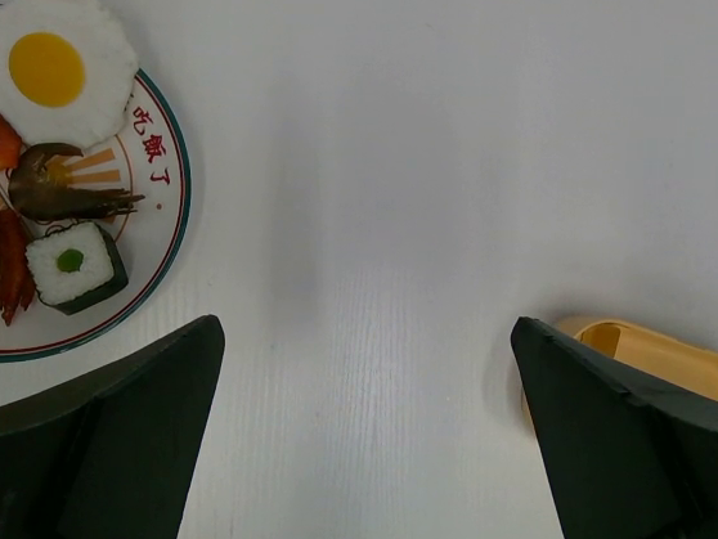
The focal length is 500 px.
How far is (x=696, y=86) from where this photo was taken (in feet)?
1.277

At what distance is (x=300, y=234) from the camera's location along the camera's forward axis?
1.100 ft

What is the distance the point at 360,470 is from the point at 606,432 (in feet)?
0.895

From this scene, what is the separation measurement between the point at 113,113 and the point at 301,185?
0.391 ft

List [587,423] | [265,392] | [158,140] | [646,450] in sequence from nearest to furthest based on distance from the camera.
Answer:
[646,450]
[587,423]
[158,140]
[265,392]

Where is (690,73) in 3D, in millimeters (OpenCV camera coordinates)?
(267, -157, 388)

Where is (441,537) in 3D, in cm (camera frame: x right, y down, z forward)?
(5.8, 18.8, 34.9)

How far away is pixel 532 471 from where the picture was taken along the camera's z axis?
36.1cm

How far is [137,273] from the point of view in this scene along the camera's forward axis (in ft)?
1.000

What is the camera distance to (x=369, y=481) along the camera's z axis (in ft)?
1.118

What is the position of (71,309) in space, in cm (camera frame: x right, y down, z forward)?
(-16.3, 2.3, 28.8)

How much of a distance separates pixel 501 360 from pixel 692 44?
0.300 m

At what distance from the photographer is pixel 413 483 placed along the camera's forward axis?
1.135 ft

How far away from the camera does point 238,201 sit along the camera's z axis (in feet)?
1.079

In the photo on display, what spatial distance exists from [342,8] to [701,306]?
356 millimetres

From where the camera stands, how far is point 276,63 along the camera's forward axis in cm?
33.3

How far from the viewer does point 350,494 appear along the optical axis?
33.8 cm

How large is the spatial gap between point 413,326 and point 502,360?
0.071m

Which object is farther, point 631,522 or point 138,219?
point 138,219

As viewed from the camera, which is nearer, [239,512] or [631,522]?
[631,522]

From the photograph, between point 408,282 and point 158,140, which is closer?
point 158,140

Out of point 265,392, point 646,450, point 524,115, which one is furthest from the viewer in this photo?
point 524,115

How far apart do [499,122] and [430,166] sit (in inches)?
2.49
